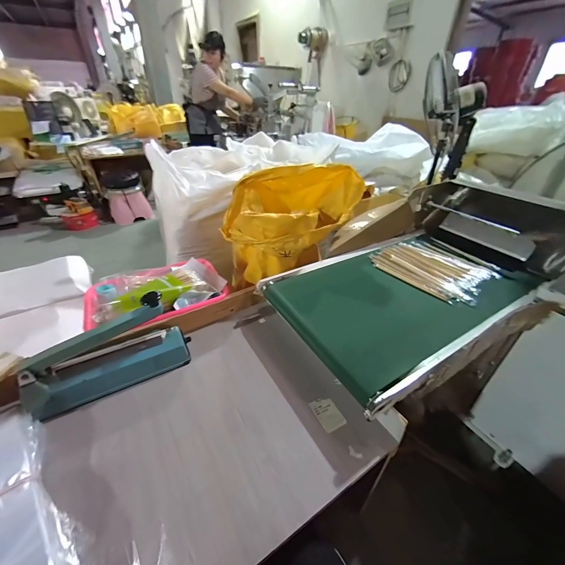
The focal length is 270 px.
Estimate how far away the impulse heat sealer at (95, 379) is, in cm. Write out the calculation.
Opposite edges: (24, 410), (176, 327)
True span ≈ 36.7 cm
Span in pixels = √((176 - 24)² + (410 - 327)²) = 173 px
Distance from the camera = focal length · true span / span in pixels = 270 · 36.7 / 173 = 57.3 cm
